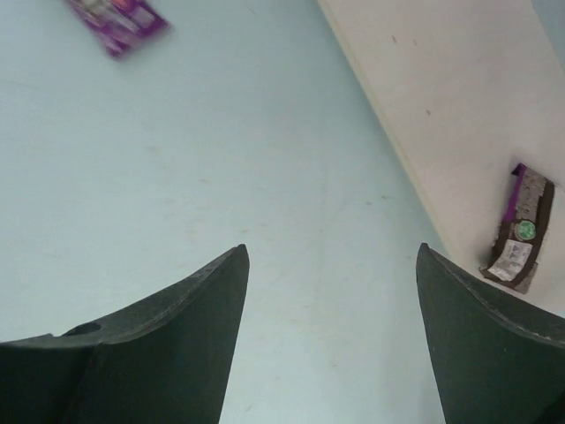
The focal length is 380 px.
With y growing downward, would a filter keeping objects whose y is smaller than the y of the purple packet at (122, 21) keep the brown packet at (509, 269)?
No

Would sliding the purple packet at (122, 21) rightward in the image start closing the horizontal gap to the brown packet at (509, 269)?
Yes

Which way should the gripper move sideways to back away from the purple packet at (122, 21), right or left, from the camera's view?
Right

